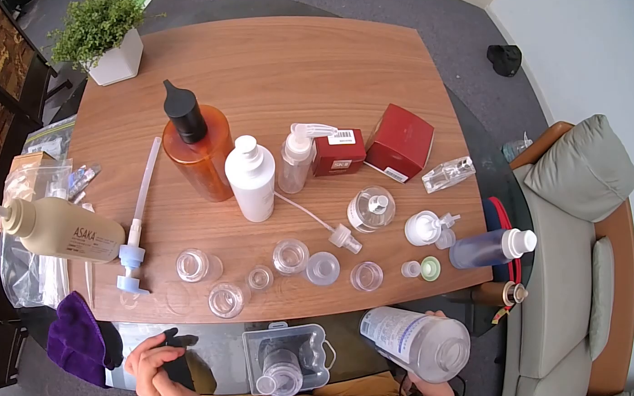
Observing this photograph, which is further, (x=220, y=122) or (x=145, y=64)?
(x=145, y=64)

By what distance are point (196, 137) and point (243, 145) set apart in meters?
0.07

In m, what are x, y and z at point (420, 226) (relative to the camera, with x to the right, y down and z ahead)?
(0.150, 0.039, 0.380)

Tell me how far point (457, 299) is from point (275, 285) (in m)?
0.33

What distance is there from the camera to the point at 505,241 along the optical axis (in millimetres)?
284

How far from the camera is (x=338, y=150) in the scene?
35.2 centimetres

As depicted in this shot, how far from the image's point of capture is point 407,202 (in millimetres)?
420

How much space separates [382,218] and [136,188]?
35.4cm

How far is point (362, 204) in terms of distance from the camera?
34.8 cm

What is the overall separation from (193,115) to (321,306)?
27.8 centimetres

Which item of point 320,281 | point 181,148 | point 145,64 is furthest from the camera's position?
point 145,64

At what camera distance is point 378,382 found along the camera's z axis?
520 millimetres

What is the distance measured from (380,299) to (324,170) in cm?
19.6

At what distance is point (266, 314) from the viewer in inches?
13.25

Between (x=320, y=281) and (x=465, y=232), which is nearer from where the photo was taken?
(x=320, y=281)

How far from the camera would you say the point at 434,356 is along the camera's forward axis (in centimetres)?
19.4

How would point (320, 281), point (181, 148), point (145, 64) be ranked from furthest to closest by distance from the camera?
point (145, 64) > point (320, 281) > point (181, 148)

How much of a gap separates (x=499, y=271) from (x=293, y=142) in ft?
1.40

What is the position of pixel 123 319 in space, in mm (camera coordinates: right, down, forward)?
(-270, 169, 293)

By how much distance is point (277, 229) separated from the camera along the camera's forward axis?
0.37 m

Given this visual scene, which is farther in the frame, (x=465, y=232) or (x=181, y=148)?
(x=465, y=232)

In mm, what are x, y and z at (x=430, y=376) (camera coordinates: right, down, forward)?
(105, 151, 191)

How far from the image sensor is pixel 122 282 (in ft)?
0.92
